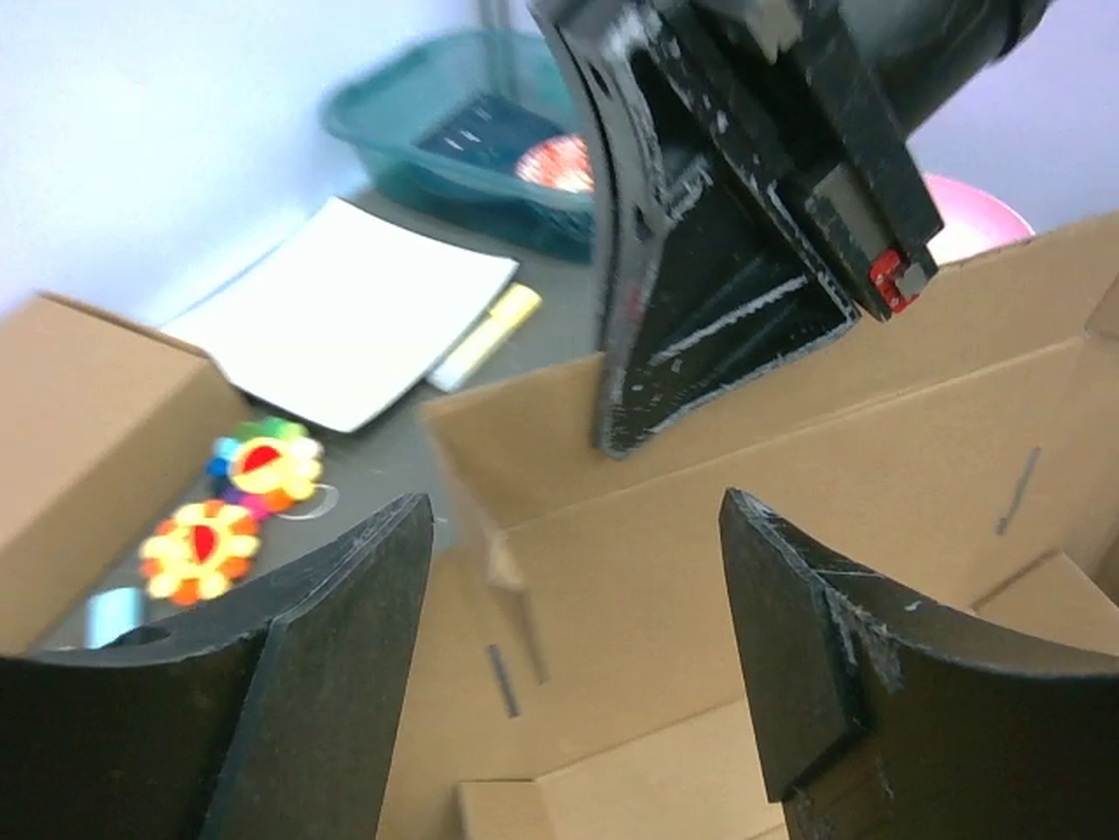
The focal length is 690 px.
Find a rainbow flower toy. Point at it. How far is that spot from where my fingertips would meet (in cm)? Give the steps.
Where the fingertips would meet: at (572, 509), depth ≈ 14.9 cm
Rainbow flower toy: at (266, 468), depth ≈ 45.1 cm
Forward = object depth - fingertip depth = 45.1 - 14.9 = 30.2 cm
Right of the fingertips ≈ -20.1 cm
Down from the fingertips ≈ 1.2 cm
Total distance = sqrt(forward^2 + right^2 + down^2) = sqrt(30.2^2 + (-20.1)^2 + 1.2^2) = 36.3 cm
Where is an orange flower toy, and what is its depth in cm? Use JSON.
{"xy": [200, 552], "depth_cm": 41.1}
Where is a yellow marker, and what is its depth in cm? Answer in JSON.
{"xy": [514, 307], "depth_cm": 54.6}
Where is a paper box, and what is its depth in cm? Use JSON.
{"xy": [941, 447], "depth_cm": 27.4}
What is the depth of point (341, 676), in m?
0.095
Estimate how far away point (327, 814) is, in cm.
9.1
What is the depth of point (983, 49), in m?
0.136
